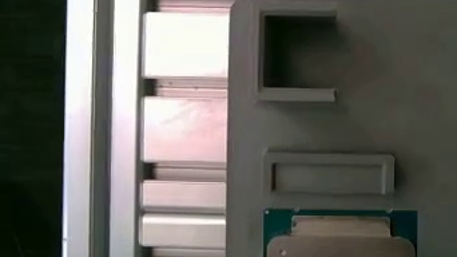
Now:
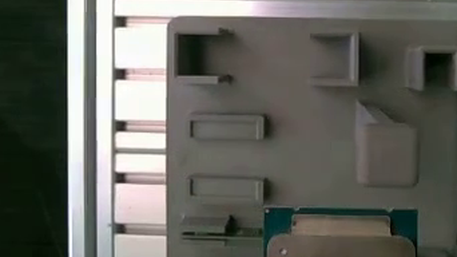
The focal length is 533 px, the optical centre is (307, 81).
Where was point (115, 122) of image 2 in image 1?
[141, 165]
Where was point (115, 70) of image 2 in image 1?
[143, 79]
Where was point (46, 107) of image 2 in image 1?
[25, 133]
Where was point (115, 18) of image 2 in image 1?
[145, 0]
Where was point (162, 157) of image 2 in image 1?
[217, 221]
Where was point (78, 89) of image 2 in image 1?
[81, 111]
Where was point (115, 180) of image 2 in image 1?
out of view
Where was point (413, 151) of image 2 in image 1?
out of view
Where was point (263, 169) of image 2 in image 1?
hidden
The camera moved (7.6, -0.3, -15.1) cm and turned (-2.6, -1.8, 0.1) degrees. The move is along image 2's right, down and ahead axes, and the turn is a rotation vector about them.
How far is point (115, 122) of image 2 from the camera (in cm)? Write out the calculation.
In image 1: (141, 165)
Lens distortion: small
With the camera's turn undone = (141, 165) rotated by (2.6, 1.8, -0.1) degrees = (160, 140)
Parallax in x = 160 - 115 = 45 px
Pixels from centre = 160 - 307 = -147 px
Depth = (focal length × move right - pixels from centre × move ahead) / parallax = (533 × 7.6 - (-147) × (-15.1)) / 45 = (4050.8 - 2219.7) / 45 = 1831.1 / 45 = 40.7 cm
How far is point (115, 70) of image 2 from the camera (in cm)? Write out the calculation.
In image 1: (143, 79)
Lens distortion: small
With the camera's turn undone = (143, 79) rotated by (2.6, 1.8, -0.1) degrees = (161, 55)
Parallax in x = 161 - 115 = 46 px
Pixels from centre = 161 - 307 = -146 px
Depth = (focal length × move right - pixels from centre × move ahead) / parallax = (533 × 7.6 - (-146) × (-15.1)) / 46 = (4050.8 - 2204.6) / 46 = 1846.2 / 46 = 40.1 cm
